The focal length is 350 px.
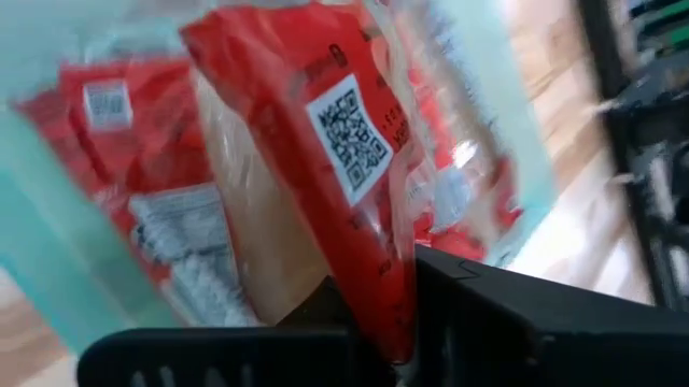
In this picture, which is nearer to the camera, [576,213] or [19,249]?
[19,249]

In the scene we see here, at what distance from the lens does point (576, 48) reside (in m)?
0.427

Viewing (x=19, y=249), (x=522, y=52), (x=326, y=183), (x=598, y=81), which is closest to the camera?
(x=326, y=183)

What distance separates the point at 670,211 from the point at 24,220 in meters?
0.653

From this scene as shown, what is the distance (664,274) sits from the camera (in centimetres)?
49.9

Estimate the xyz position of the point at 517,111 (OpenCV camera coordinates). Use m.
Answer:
(0.166, -0.084, 0.339)

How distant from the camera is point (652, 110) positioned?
435 mm

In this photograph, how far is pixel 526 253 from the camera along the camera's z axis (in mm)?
344

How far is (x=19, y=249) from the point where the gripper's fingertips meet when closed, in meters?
0.136

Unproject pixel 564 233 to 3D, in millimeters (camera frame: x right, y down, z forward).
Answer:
(245, 42, 390)

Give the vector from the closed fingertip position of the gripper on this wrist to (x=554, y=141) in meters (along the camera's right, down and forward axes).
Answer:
(0.221, -0.081, 0.275)

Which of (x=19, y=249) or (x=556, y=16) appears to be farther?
(x=556, y=16)

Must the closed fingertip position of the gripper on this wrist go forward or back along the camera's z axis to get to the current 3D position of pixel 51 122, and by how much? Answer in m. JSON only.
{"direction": "forward", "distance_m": 0.028}

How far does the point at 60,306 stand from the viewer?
5.35 inches

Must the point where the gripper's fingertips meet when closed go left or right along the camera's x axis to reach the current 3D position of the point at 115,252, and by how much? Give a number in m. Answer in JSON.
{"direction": "left", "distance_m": 0.108}

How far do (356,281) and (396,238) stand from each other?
1.3 centimetres

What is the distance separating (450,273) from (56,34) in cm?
17.6

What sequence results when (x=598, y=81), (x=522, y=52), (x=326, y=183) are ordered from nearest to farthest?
(x=326, y=183) → (x=522, y=52) → (x=598, y=81)

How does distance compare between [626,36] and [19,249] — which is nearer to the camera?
[19,249]

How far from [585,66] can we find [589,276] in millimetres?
265

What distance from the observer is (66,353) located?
0.134m

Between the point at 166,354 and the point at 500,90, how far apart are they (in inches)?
13.74

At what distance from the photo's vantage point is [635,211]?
0.488 meters

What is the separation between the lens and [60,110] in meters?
0.139

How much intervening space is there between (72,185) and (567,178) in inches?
17.63

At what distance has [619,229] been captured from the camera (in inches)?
18.47

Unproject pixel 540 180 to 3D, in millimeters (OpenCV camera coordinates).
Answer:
(201, -17, 359)
